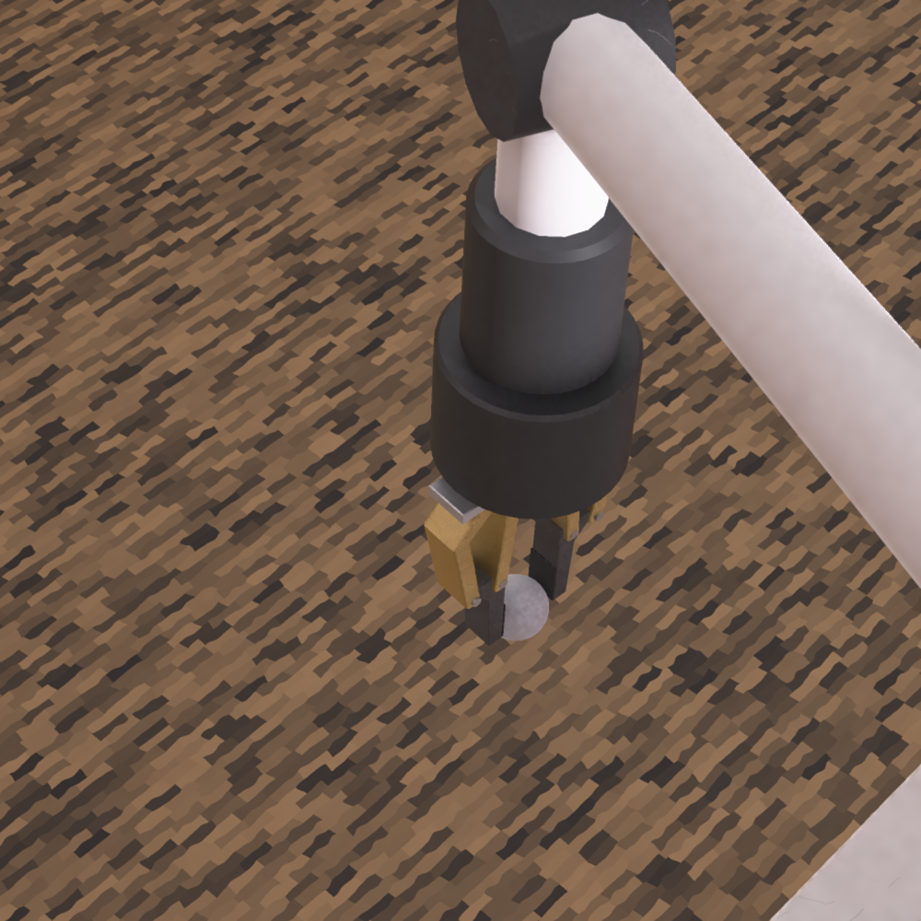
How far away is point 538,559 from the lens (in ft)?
3.324

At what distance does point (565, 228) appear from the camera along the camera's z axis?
818 millimetres

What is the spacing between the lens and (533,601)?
3.306 ft

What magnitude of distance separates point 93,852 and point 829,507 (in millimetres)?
830

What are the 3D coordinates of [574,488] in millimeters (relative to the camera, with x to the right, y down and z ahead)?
(44, 11, 900)

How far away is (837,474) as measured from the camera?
0.621 meters

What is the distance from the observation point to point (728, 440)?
2450mm

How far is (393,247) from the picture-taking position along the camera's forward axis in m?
2.655

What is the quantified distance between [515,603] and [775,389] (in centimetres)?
37.8

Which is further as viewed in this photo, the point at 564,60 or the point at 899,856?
the point at 899,856

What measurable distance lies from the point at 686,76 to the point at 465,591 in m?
2.018

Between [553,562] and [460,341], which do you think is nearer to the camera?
[460,341]

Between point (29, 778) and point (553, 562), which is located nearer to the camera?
point (553, 562)

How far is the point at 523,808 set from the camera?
2126 mm

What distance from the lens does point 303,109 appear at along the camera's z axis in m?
2.828

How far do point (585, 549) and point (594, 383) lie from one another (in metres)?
1.473

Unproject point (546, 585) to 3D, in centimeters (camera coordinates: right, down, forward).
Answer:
(3.8, 5.5, 101.9)
